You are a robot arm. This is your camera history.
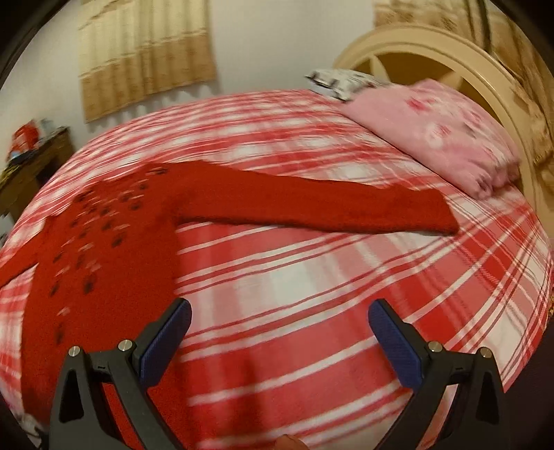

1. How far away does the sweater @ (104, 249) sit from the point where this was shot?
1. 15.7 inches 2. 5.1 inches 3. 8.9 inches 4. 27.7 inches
3
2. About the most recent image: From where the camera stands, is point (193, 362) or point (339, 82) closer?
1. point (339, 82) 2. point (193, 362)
2
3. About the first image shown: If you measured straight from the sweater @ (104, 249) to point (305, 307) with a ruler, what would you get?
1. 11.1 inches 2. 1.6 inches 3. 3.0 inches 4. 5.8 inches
1
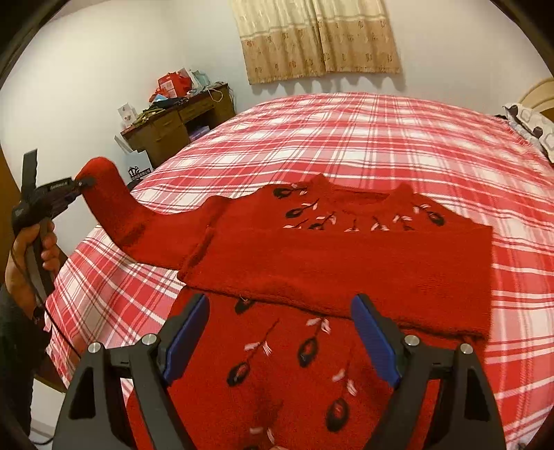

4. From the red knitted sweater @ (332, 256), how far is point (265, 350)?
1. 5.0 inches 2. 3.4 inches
1
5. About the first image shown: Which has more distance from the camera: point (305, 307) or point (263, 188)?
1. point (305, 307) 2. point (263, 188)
2
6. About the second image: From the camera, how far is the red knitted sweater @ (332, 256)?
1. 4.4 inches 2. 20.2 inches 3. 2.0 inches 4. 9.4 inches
4
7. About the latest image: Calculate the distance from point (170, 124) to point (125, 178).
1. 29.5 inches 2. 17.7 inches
1
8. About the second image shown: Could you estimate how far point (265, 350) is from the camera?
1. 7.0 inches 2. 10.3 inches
1
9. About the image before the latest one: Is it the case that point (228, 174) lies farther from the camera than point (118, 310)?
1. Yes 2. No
1
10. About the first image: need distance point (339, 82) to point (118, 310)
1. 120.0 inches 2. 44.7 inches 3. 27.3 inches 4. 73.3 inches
2
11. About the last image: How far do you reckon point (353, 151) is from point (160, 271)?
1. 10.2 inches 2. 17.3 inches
2
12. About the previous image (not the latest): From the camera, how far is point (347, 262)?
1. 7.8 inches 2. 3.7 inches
1
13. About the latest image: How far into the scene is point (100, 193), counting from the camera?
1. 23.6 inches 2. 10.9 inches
2
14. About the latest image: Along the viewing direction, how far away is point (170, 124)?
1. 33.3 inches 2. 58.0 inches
2
